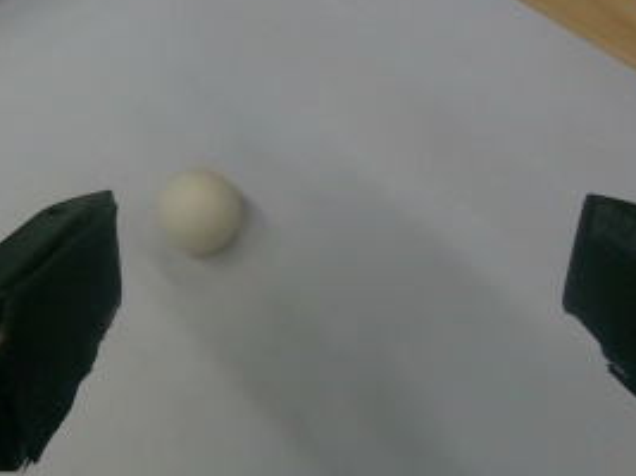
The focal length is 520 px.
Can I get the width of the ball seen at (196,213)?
about 1.5 inches

